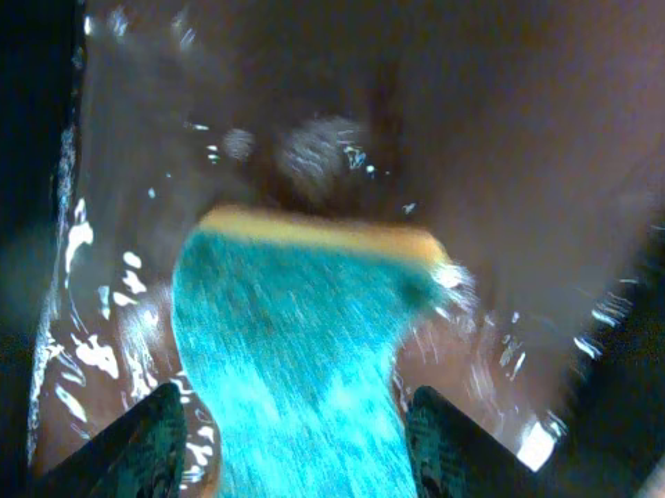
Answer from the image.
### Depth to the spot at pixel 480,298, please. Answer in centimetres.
The camera is 14.2 centimetres from the spot at pixel 480,298.

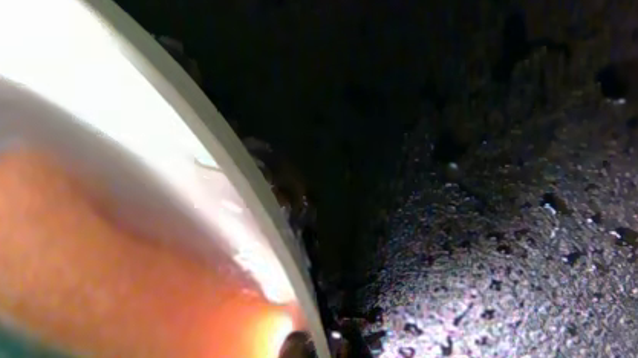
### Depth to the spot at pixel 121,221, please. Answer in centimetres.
The camera is 10.3 centimetres from the spot at pixel 121,221.

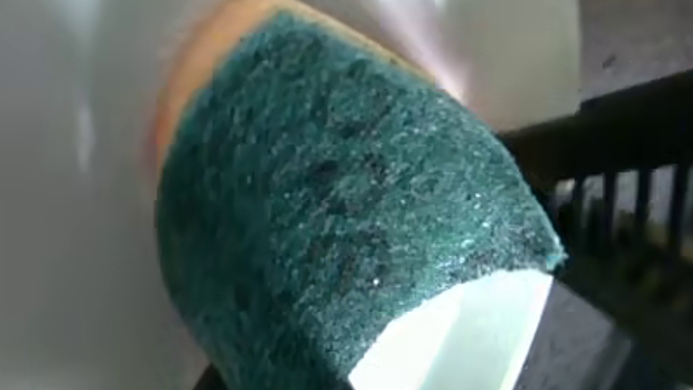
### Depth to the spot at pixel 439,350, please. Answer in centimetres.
The camera is 13.8 centimetres from the spot at pixel 439,350.

